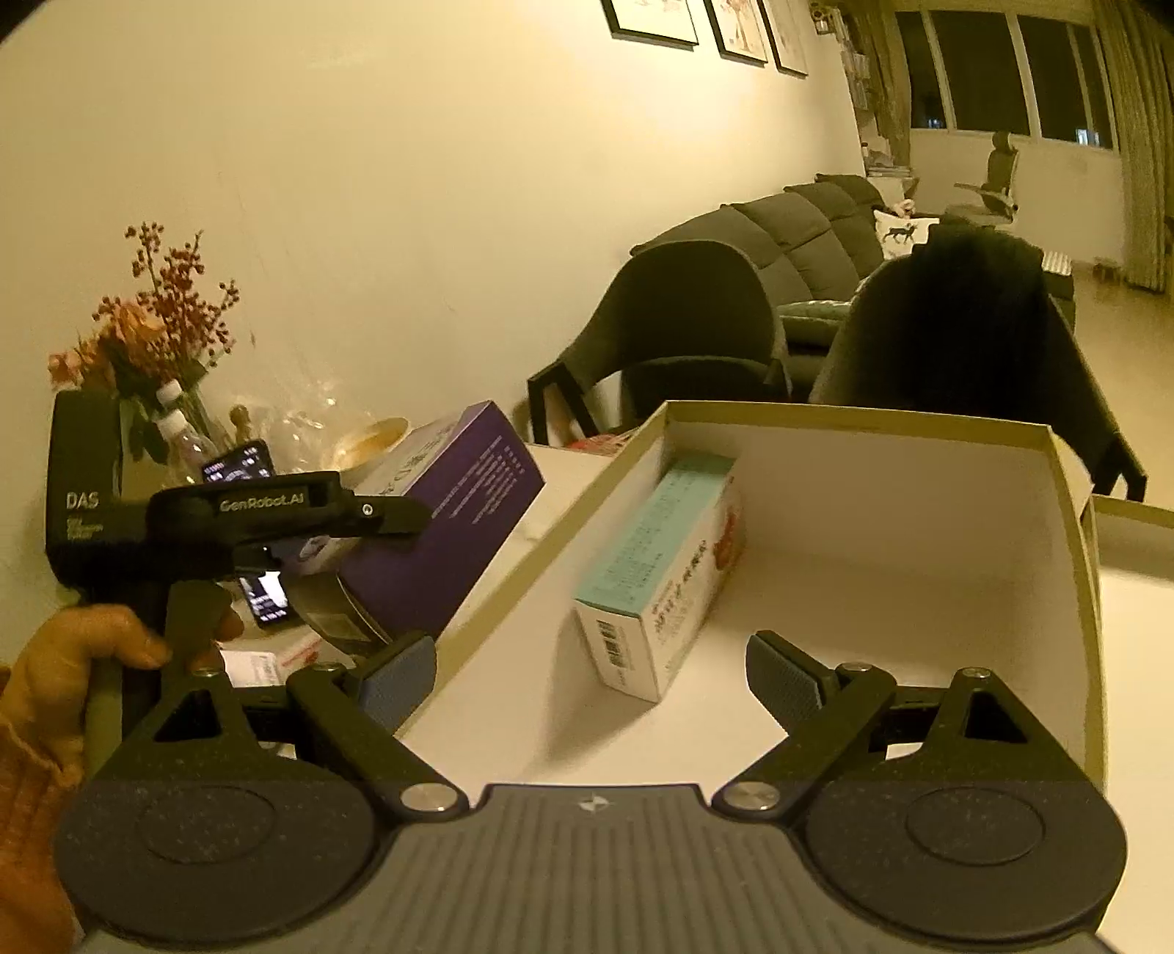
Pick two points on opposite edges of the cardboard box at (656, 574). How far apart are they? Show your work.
Real span ≈ 15.2 cm
Opposite edges: (603, 680), (718, 456)
Apparent span = √((718 - 603)² + (680 - 456)²) = 252 px
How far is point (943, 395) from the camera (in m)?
0.70
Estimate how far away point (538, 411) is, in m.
1.12
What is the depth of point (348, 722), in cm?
7.1
